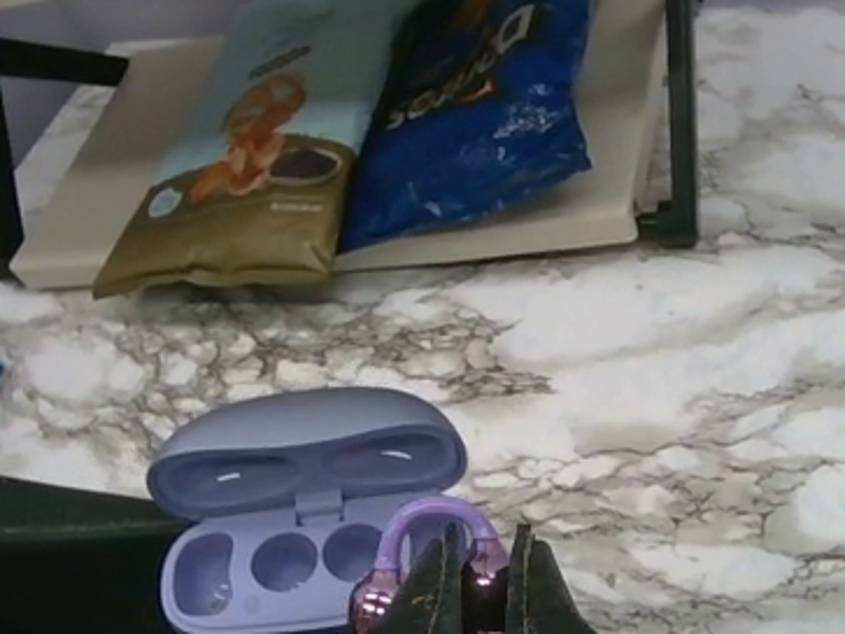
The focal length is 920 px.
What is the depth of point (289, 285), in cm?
60.9
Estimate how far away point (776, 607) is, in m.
0.41
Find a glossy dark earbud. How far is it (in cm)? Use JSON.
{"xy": [485, 574], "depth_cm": 13.1}
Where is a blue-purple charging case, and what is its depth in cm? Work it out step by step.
Pixel: (294, 481)
Edges: (297, 392), (326, 633)
Size in pixels = √((326 − 297)² + (633 − 392)²) = 243 px
Real size ≈ 4.7 cm
Depth = focal length × real size ÷ size in pixels = 920 × 4.7 ÷ 243 = 17.8 cm
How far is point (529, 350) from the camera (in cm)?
52.5
